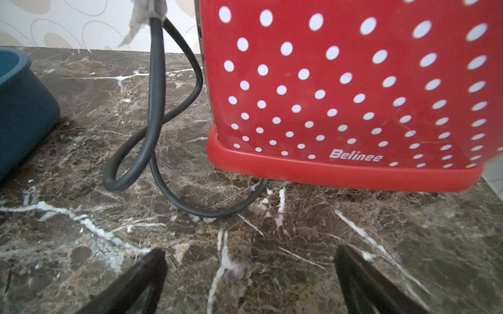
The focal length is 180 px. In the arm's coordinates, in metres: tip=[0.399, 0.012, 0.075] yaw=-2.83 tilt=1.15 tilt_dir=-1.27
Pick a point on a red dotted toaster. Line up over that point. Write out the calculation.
Red dotted toaster: at (355, 92)
Where the gripper would land: (250, 275)
Error right in the image ≈ 0.062 m
Error up in the image ≈ 0.075 m
Image right, in the arm's axes = (cos(yaw), sin(yaw)) = (cos(-2.83), sin(-2.83)) = (-0.952, -0.307)
Image up, in the arm's axes = (-sin(yaw), cos(yaw)) = (0.307, -0.952)
Move = error right × image right + error up × image up = 0.062 × (-0.952, -0.307) + 0.075 × (0.307, -0.952) = (-0.036, -0.090) m
Target = tip + move = (0.399, 0.012) + (-0.036, -0.090) = (0.363, -0.078) m
Distance to move = √((-0.036)² + (-0.090)²) = 0.097 m
Lined up before the move (within 0.02 m)? 0.097 ≥ 0.02, so no
